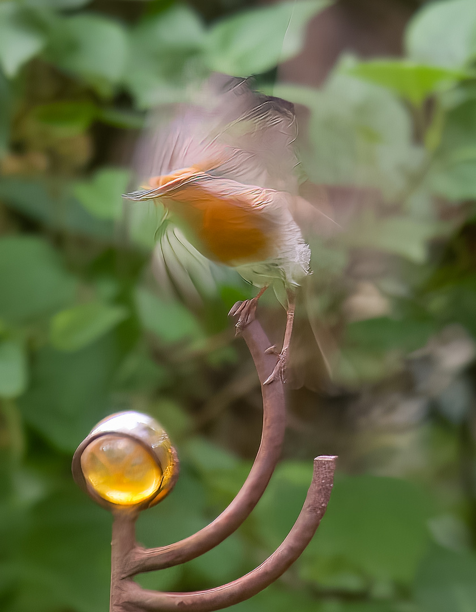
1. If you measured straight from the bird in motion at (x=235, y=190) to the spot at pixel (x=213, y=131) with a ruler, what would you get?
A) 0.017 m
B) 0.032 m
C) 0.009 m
B
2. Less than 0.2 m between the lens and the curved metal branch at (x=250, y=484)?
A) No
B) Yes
A
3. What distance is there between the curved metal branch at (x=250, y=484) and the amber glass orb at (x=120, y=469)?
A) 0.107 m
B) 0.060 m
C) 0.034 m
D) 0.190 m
B
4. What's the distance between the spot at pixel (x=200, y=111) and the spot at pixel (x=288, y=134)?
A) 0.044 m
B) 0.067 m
A
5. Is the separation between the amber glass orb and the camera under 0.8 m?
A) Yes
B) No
A
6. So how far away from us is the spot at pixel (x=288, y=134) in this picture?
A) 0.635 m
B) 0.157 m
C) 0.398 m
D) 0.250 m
C
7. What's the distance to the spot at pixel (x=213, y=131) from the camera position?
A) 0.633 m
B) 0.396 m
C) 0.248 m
B
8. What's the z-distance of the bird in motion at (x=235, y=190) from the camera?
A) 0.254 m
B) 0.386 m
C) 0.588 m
B
